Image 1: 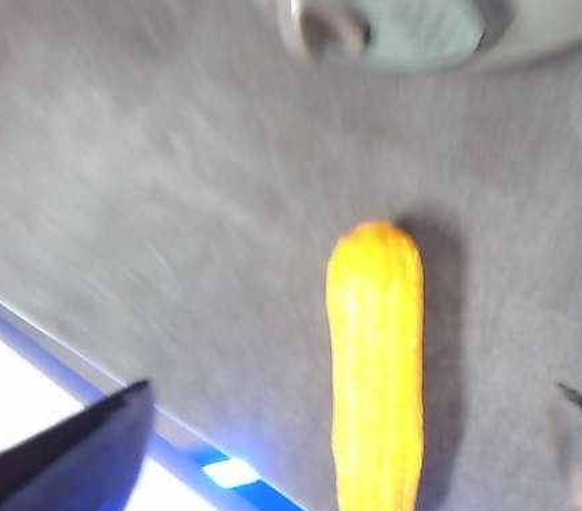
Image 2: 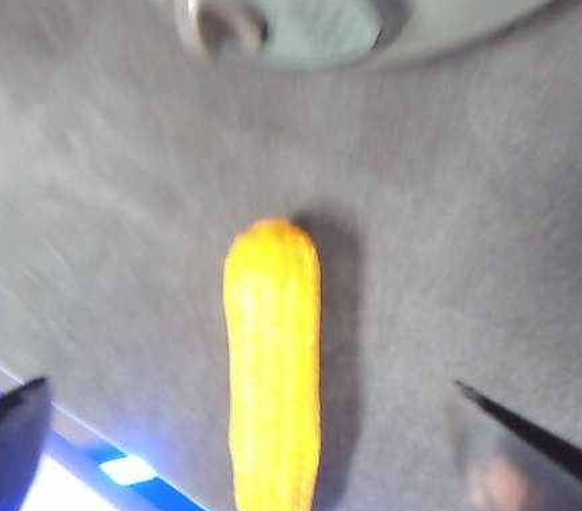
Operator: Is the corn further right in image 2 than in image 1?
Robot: no
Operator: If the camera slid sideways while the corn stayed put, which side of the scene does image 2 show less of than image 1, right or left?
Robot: left
